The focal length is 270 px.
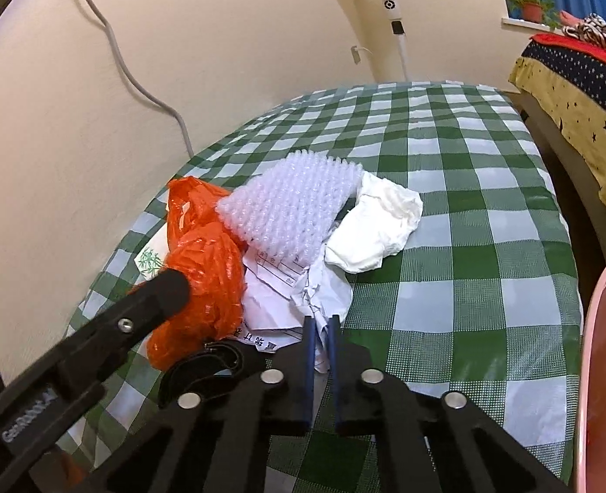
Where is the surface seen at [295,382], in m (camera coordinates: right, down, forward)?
(-0.003, 0.042, 0.076)

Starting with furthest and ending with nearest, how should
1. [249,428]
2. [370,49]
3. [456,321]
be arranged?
[370,49] > [456,321] > [249,428]

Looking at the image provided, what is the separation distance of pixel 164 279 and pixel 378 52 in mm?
1497

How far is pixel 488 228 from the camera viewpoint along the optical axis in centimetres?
14.0

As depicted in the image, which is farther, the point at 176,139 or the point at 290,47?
the point at 290,47

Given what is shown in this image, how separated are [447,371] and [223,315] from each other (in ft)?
0.369

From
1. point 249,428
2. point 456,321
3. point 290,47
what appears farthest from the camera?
point 290,47

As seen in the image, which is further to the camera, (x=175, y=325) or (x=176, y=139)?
(x=176, y=139)

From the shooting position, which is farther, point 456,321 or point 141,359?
point 141,359

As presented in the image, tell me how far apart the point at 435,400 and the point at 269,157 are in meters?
0.321

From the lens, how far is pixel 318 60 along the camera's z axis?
0.722 metres

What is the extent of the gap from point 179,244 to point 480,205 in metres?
0.194

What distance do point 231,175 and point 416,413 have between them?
32.5cm

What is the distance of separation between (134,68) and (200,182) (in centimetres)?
29.1

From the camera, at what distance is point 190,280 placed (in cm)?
11.9

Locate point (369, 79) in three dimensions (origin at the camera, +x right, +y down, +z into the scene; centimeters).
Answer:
(32.1, -85.1, 114.3)

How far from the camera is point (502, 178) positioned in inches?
6.42

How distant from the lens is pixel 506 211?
0.142 metres

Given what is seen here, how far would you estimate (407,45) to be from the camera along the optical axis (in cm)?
99.2

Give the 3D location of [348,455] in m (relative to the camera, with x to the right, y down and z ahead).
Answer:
(0.018, 0.090, 0.090)

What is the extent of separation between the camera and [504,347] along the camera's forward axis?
92 mm

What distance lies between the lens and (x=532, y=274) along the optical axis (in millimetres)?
106

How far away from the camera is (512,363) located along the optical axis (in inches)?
3.32
